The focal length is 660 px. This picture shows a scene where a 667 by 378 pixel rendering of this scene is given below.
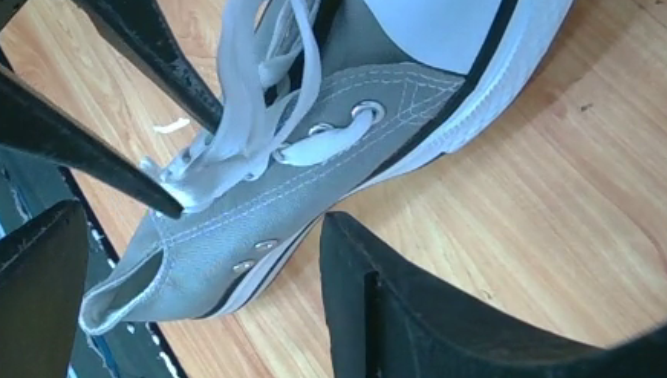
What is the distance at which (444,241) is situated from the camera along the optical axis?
25.0 centimetres

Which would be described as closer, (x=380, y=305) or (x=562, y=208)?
(x=380, y=305)

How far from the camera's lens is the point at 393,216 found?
10.34 inches

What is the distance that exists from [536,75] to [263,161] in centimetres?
9.0

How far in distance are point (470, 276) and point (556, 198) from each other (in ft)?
0.143

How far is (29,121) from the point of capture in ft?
0.478

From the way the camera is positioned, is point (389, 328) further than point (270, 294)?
No

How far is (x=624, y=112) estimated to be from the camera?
0.663 ft

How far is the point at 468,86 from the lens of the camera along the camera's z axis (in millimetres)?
192

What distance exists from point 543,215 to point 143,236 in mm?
155

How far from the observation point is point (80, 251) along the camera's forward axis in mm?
133

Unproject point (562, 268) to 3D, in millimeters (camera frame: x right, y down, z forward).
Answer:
(71, 25, 225)

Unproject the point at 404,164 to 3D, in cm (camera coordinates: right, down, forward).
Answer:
(2.2, -0.8, 22.1)

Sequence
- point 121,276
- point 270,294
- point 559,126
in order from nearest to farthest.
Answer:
point 559,126 < point 121,276 < point 270,294

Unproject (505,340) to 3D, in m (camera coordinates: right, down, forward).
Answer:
(0.018, 0.016, 0.075)

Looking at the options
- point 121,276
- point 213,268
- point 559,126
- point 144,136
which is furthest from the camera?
point 144,136

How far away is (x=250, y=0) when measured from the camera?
0.200 metres

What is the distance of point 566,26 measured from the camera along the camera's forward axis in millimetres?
206

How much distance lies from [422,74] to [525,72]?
0.029 m

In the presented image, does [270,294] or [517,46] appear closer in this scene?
[517,46]

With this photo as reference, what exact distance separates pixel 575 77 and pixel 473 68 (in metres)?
0.039

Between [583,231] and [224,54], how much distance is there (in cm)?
12.4

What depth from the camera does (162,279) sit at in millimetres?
266
